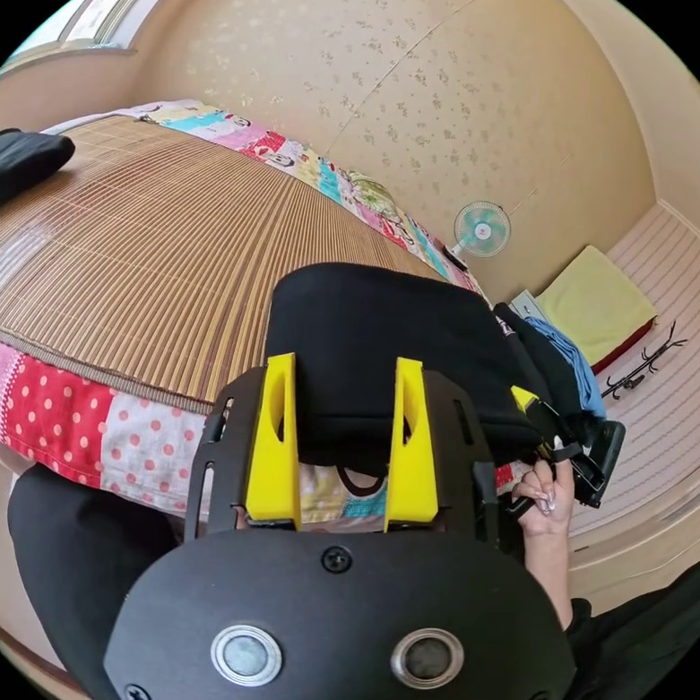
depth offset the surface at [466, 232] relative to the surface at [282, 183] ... 0.84 metres
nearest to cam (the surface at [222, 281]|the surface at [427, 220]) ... the surface at [222, 281]
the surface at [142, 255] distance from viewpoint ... 0.26 metres
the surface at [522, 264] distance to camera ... 1.83 metres
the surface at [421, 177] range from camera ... 1.42 metres
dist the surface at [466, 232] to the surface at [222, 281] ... 1.69 metres
